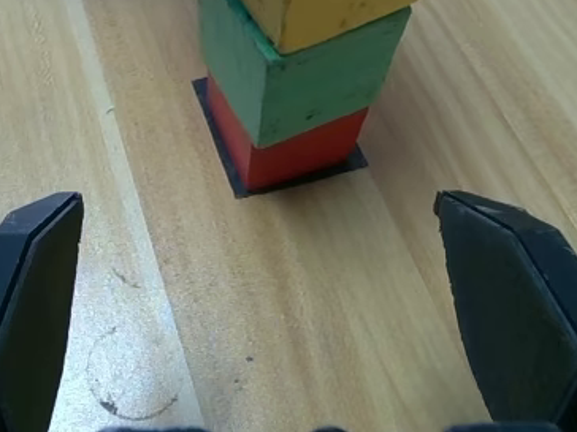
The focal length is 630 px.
**Question:** Depth reading at point (208, 413)?
**Answer:** approx. 17.9 cm

**Question:** Which is farther out, the green block at (290, 73) or the red block at (286, 147)?
**Answer:** the red block

**Question:** Less than 39 cm between the lens and point (468, 405)? True or false?
**Answer:** true

**Question:** Check whether the distance from the camera to point (424, 378) exceeds 10 cm. True or false?
**Answer:** true

**Question:** Could you tell me how far apart the red block at (286, 147) and the green block at (290, 73) really are?
**Answer:** approx. 4.0 cm

**Question:** Would you say point (500, 337) or point (205, 374) is farther from the camera?
**Answer:** point (205, 374)

